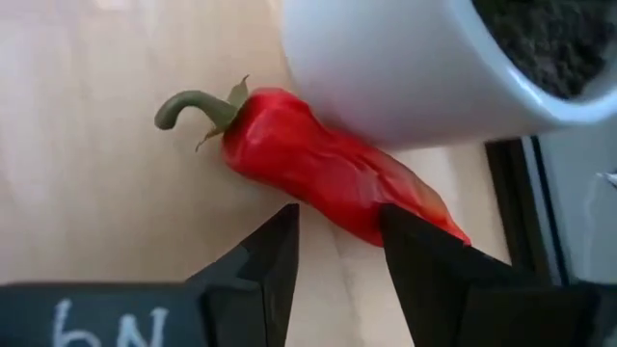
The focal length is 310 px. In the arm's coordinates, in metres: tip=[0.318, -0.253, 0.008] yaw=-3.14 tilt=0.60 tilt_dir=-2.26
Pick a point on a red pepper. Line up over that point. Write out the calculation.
Red pepper: at (327, 165)
Spot straight below the gripper: (338, 224)
Gap right in the image ≈ -0.008 m
Gap up in the image ≈ 0.020 m
Image right, in the arm's axes = (cos(yaw), sin(yaw)) = (cos(-3.14), sin(-3.14)) = (-1.000, -0.002)
Image up, in the arm's axes = (-sin(yaw), cos(yaw)) = (0.002, -1.000)
Move = gap right × image right + gap up × image up = -0.008 × (-1.000, -0.002) + 0.020 × (0.002, -1.000) = (0.008, -0.020) m
Target = tip + move = (0.318, -0.253) + (0.008, -0.020) = (0.326, -0.273) m
Distance to move = √(0.008² + (-0.020)²) = 0.022 m
Lined up already (within 0.02 m)? 0.022 ≥ 0.02, so no
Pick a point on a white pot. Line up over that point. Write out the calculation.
White pot: at (425, 66)
Spot straight below the gripper: (338, 224)
Gap right in the image ≈ 0.009 m
Gap up in the image ≈ 0.045 m
Image right, in the arm's axes = (cos(yaw), sin(yaw)) = (cos(-3.14), sin(-3.14)) = (-1.000, -0.002)
Image up, in the arm's axes = (-sin(yaw), cos(yaw)) = (0.002, -1.000)
Move = gap right × image right + gap up × image up = 0.009 × (-1.000, -0.002) + 0.045 × (0.002, -1.000) = (-0.009, -0.045) m
Target = tip + move = (0.318, -0.253) + (-0.009, -0.045) = (0.309, -0.298) m
Distance to move = √((-0.009)² + (-0.045)²) = 0.046 m
Lined up already (within 0.02 m)? 0.046 ≥ 0.02, so no
